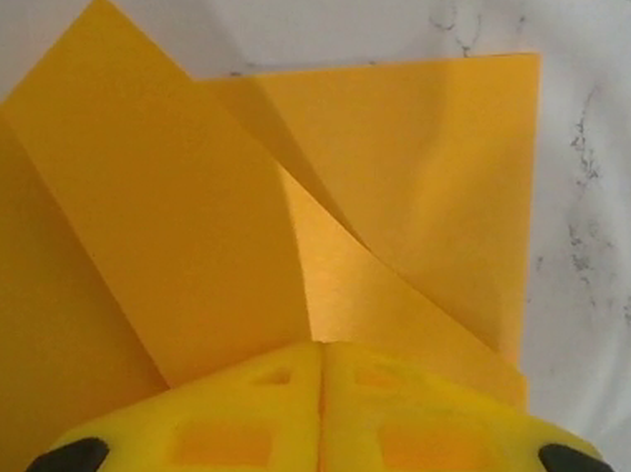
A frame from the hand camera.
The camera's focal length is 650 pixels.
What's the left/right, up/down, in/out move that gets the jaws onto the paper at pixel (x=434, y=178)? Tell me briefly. Looks like 1.7 cm right, 2.3 cm up and 1.9 cm forward.
